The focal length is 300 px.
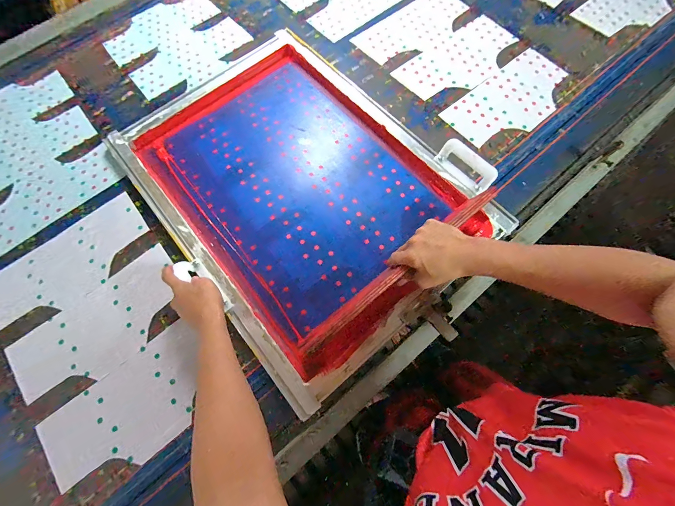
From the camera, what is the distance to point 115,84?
31.84 inches

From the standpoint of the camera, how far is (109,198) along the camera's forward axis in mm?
677

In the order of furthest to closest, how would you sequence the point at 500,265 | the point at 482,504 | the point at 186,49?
the point at 186,49 → the point at 500,265 → the point at 482,504

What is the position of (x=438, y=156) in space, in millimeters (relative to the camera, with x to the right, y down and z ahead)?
(212, -201, 624)

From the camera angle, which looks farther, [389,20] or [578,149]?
[389,20]

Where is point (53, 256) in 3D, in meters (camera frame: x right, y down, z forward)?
(-0.605, 0.007, 0.634)

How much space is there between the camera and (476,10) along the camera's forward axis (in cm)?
81.7

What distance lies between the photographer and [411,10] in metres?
0.842

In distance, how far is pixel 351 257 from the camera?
0.596 metres

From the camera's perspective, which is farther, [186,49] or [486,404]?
[186,49]

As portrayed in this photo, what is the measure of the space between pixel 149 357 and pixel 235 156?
0.457 m

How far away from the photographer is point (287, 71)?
757 millimetres

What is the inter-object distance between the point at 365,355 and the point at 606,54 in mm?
930

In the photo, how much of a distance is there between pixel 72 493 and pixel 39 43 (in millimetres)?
1248

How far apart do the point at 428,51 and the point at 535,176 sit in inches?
16.75

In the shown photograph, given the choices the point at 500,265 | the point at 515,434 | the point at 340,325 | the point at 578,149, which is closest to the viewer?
the point at 515,434

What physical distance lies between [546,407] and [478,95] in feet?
2.255

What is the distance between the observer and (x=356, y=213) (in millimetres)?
625

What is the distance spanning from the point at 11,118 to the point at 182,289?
80.9 cm

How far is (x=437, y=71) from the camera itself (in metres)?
0.755

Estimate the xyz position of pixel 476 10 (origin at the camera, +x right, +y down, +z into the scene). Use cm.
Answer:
(38.1, -66.5, 81.7)

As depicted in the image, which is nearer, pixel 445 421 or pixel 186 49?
pixel 445 421

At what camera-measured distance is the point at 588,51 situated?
29.30 inches
